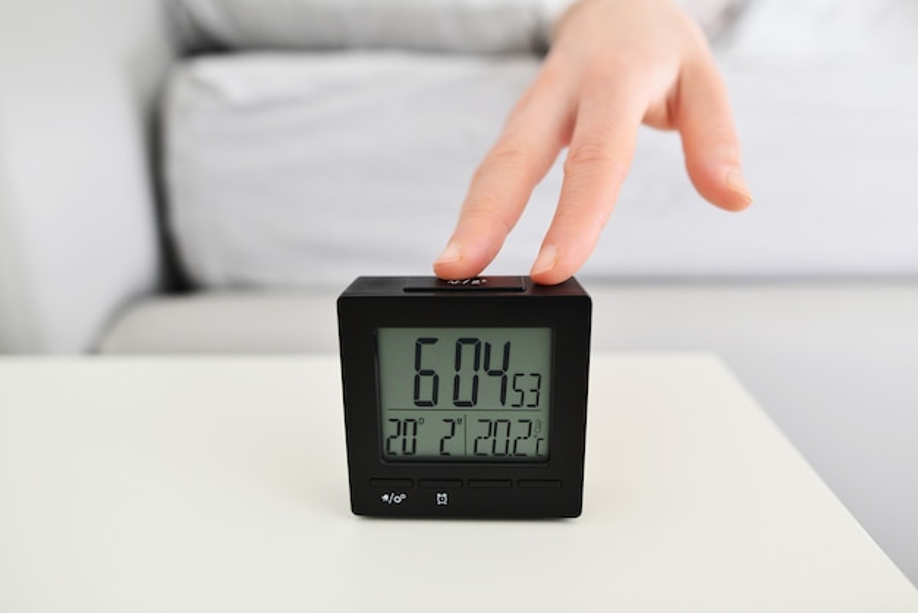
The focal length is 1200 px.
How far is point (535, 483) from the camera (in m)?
0.380
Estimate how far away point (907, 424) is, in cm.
51.6
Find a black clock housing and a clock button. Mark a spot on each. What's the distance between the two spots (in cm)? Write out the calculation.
Black clock housing: at (464, 395), depth: about 38.0 cm
Clock button: at (465, 285), depth: about 37.3 cm
Gap across the image: about 3.5 cm
Depth gap = 38.0 - 37.3 = 0.7 cm
Distance = sqrt(gap across the image^2 + depth gap^2) = sqrt(3.5^2 + 0.7^2) = 3.6 cm
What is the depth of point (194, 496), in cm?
39.5
